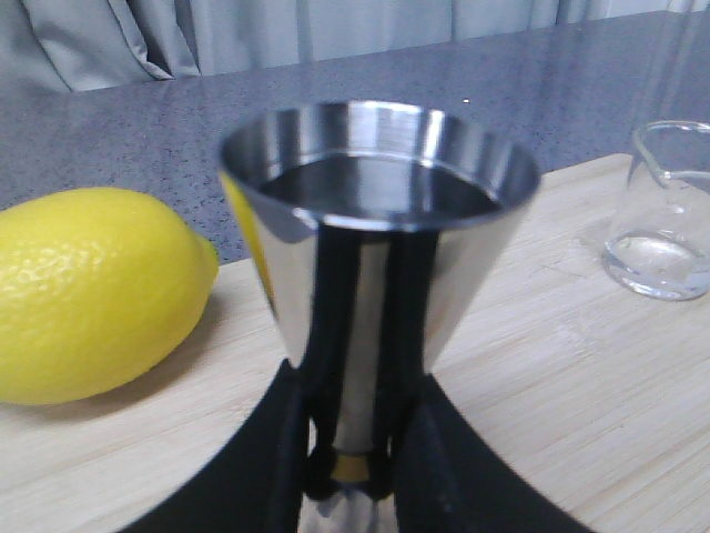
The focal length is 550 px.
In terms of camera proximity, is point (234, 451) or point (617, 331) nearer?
point (234, 451)

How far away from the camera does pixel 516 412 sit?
185 mm

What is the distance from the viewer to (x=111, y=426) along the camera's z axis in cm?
17.7

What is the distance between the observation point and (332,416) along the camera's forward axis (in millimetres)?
87

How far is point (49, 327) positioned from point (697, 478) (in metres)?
0.193

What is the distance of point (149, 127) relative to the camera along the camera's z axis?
0.420 meters

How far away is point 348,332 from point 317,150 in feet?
0.129

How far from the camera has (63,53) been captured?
471 mm

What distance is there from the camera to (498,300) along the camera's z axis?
0.232 m

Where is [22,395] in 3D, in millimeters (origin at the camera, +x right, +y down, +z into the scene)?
(-96, 44, 159)

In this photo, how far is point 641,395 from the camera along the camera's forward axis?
0.190 m

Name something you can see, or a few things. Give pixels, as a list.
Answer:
- beaker [666, 210]

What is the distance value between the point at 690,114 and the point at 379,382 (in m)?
0.470

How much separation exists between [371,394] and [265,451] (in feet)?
0.057

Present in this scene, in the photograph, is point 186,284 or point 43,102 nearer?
point 186,284

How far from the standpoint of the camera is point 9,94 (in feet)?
1.499

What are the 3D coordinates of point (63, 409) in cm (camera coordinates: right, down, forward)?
(-9.6, 5.4, 18.2)

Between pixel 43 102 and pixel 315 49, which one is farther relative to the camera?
pixel 315 49
